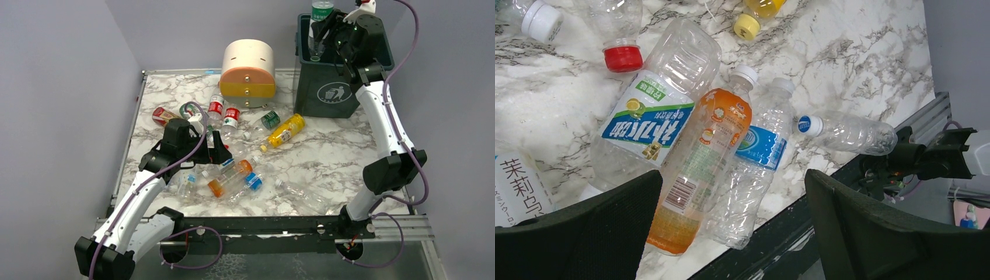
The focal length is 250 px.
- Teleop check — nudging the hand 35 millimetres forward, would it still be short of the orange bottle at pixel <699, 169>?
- yes
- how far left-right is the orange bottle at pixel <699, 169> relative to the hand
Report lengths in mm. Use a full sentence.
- Compared with the fingertips, the orange bottle at pixel <699, 169> sits off to the side by 38 millimetres left.
